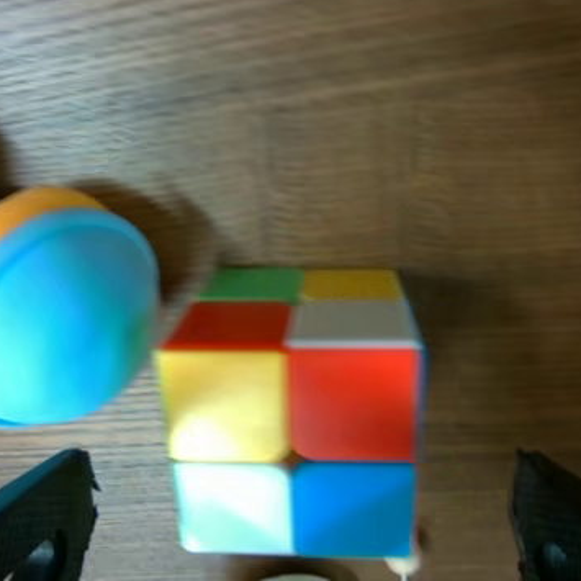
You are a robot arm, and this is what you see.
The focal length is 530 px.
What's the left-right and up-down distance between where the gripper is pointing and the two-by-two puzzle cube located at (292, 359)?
Left by 0.2 cm, up by 1.8 cm

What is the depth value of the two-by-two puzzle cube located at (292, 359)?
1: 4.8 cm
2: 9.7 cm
2: 9.7 cm

